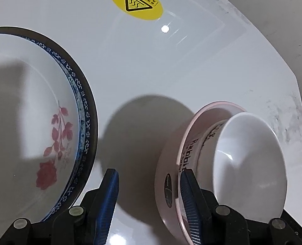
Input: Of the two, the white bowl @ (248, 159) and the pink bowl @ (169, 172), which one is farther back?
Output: The white bowl.
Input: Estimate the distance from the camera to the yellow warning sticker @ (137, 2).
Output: ~276 mm.
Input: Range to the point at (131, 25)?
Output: ~253 mm.
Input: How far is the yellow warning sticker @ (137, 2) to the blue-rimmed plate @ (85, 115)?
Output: ~227 mm.
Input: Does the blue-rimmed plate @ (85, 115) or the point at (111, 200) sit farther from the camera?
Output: The blue-rimmed plate @ (85, 115).
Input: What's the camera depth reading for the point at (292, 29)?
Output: ~986 mm.
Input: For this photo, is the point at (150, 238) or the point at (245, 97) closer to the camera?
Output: The point at (150, 238).
